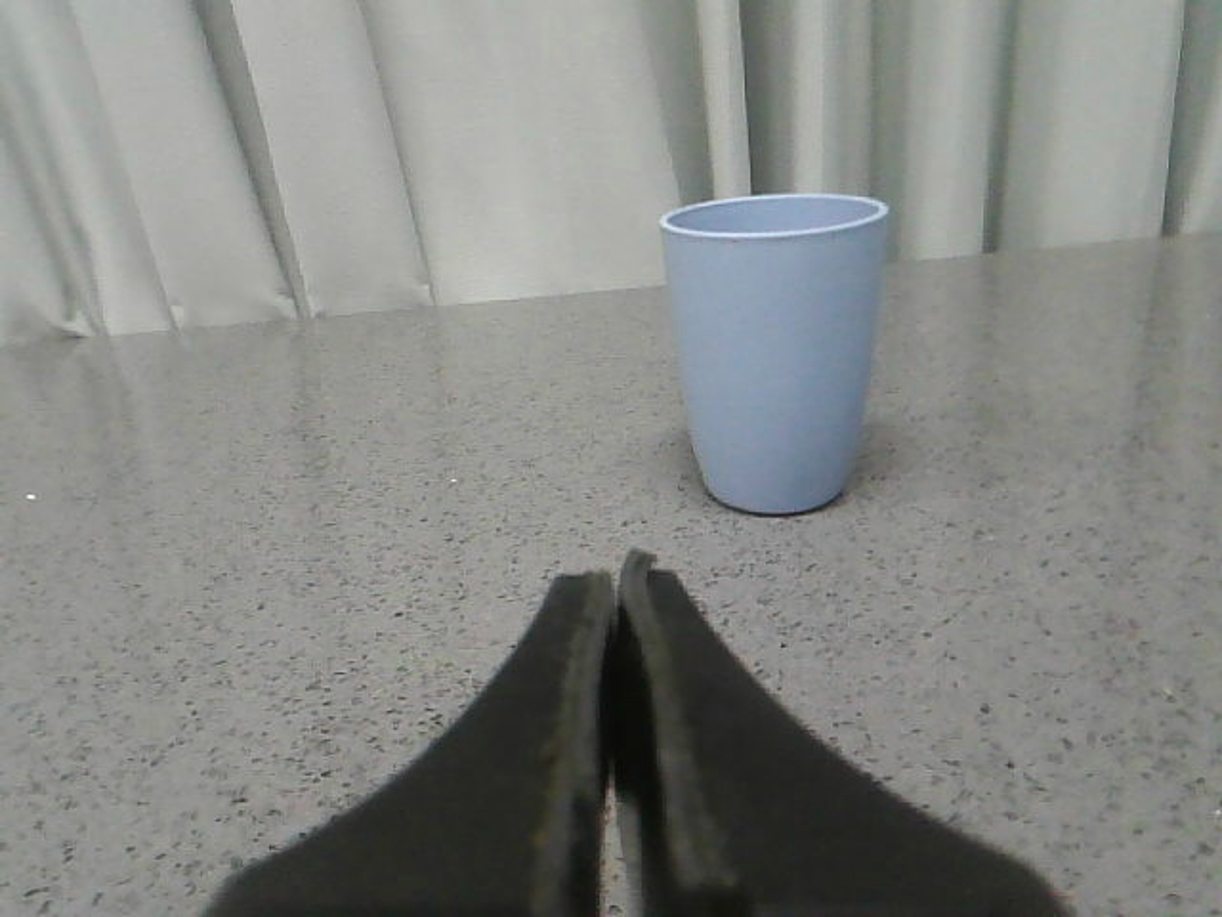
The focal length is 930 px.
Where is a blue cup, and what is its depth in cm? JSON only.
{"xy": [774, 276], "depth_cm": 29.8}
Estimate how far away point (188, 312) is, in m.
0.654
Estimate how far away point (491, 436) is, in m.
0.436
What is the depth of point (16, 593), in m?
0.330
